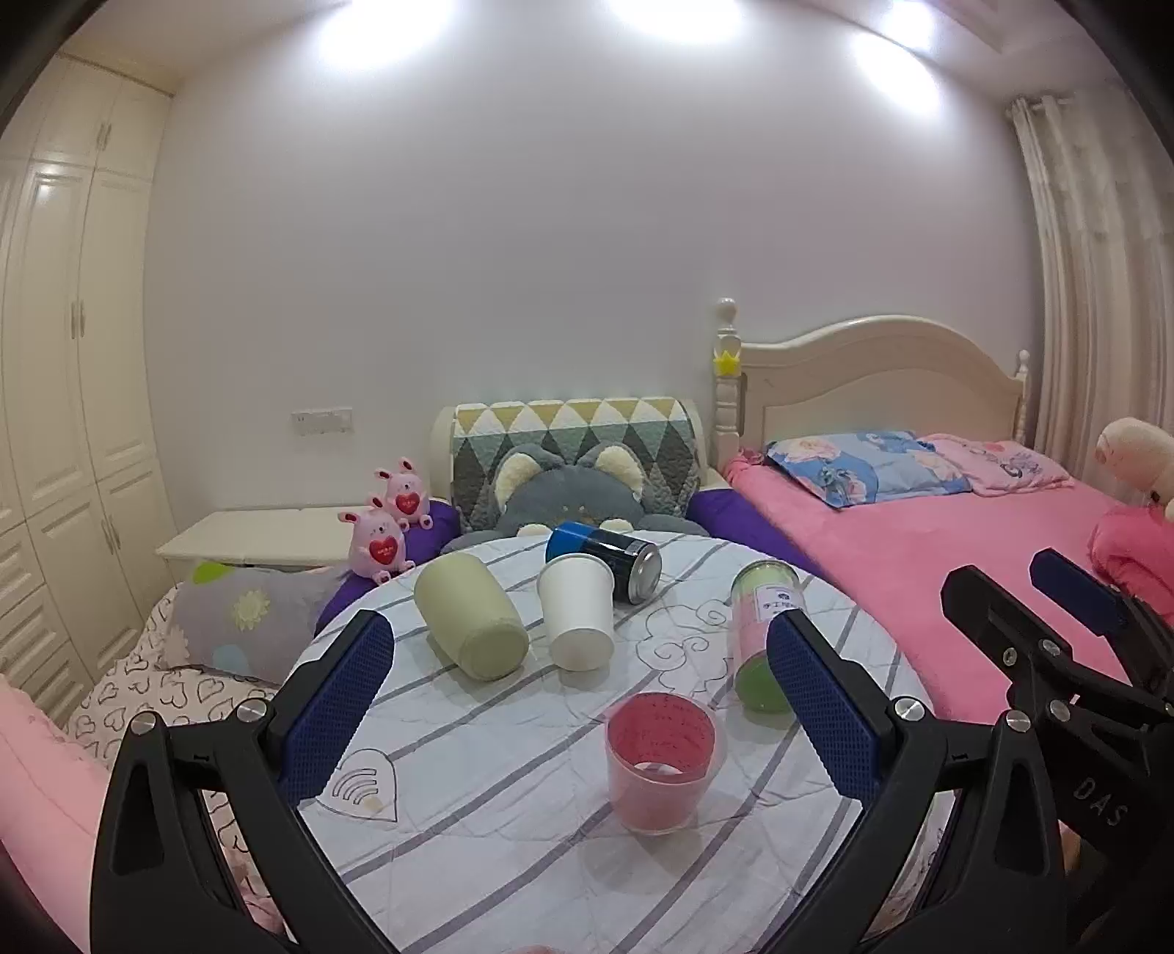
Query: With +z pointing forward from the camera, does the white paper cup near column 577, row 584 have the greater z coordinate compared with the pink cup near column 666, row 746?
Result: yes
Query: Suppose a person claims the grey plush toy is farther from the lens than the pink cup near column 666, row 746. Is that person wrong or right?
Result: right
